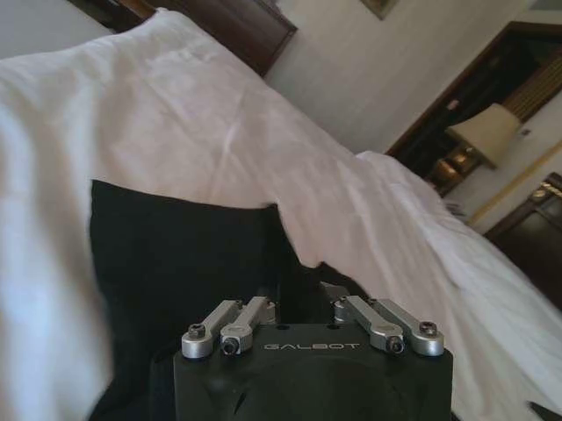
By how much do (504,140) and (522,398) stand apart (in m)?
1.982

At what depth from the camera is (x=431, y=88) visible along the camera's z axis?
3363 millimetres

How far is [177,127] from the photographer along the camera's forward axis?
1.796 feet

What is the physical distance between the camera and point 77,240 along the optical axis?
0.275 m

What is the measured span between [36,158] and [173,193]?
13.5 cm

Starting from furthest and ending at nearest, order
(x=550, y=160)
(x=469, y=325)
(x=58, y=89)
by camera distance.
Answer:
(x=550, y=160) → (x=469, y=325) → (x=58, y=89)

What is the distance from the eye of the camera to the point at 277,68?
10.443 ft

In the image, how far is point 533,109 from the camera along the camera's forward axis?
7.790ft

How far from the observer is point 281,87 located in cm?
326.2

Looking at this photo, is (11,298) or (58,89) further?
(58,89)

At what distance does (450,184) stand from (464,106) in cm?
131.6

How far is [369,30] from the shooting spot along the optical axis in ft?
10.060

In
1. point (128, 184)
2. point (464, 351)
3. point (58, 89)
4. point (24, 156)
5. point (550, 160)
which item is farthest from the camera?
point (550, 160)

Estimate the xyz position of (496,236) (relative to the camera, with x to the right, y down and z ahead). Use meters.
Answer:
(1.293, 0.126, 2.085)

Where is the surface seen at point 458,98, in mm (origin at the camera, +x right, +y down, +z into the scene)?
(1689, -1127, 3308)

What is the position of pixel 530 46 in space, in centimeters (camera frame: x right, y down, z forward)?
(214.1, -147.0, 297.3)

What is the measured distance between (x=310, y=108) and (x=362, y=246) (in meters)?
2.910

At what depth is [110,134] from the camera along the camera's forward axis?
41.6cm

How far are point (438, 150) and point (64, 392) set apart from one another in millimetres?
3804

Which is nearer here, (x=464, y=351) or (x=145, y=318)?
(x=145, y=318)

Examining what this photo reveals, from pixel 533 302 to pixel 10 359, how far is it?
3.732 feet

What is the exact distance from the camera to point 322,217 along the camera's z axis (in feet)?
2.200

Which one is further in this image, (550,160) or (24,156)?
(550,160)
